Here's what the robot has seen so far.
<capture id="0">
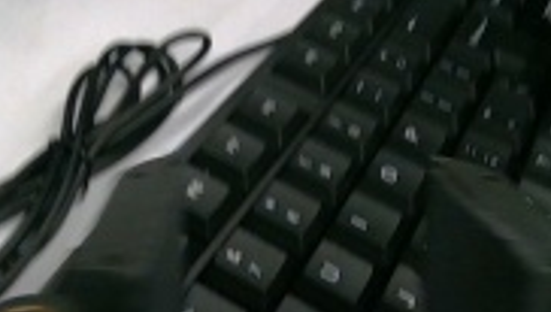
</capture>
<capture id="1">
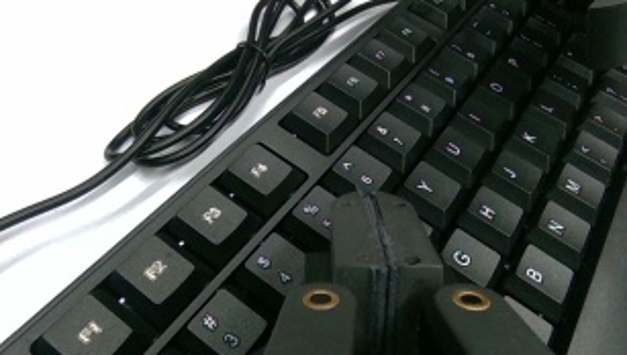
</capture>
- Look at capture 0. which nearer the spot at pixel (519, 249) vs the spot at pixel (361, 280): the spot at pixel (519, 249)
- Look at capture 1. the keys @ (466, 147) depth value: 14.0 centimetres
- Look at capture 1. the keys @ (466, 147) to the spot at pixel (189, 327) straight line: 9.7 centimetres
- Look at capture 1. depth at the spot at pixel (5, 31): 17.9 centimetres
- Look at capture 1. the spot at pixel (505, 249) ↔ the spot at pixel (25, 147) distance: 15.3 centimetres
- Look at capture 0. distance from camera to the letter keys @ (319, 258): 16.0 centimetres
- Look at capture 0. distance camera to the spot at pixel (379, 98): 20.3 centimetres
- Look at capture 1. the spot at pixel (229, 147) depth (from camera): 13.3 centimetres
